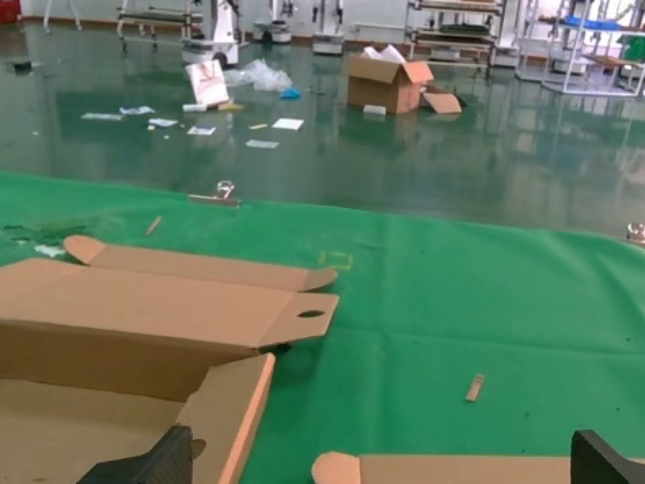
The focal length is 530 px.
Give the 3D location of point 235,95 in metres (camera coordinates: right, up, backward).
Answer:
(-0.685, 1.158, -4.200)

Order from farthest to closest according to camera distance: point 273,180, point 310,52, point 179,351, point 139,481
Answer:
point 310,52 → point 273,180 → point 179,351 → point 139,481

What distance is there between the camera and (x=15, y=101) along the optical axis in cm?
375.0

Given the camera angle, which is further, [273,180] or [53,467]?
[273,180]

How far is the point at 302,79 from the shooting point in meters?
4.773

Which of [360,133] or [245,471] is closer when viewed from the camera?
[245,471]

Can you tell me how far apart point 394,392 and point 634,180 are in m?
3.166

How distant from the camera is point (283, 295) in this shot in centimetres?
54.1

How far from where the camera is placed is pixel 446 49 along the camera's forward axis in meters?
5.362

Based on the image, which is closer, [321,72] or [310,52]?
[321,72]

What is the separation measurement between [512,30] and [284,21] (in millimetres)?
2417

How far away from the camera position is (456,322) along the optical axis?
0.531 m

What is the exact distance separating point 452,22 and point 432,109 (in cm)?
156.3

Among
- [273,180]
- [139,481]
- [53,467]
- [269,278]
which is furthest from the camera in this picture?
[273,180]

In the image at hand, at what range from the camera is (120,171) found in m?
2.830

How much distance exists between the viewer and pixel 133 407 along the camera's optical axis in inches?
16.49

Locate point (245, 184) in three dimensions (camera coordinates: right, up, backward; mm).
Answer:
(-399, 302, -2786)

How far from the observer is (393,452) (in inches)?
15.26

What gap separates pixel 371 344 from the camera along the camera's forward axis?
498 mm

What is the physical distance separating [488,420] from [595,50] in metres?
5.415

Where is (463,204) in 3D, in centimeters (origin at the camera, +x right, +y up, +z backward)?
(72.2, 19.1, -268.1)

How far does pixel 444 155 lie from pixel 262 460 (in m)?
3.103

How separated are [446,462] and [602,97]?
5.112 m
